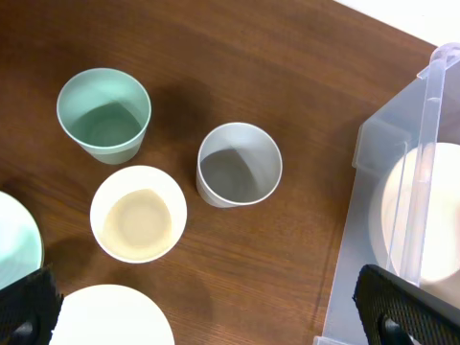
[request] Does a forward move of 200 millimetres take the gripper's fingertips past the pale green cup located at [104, 100]?
[reply] No
[request] Given the pale green cup located at [104, 100], is the container located at [453, 108] left or right of it in the image?
[reply] Right
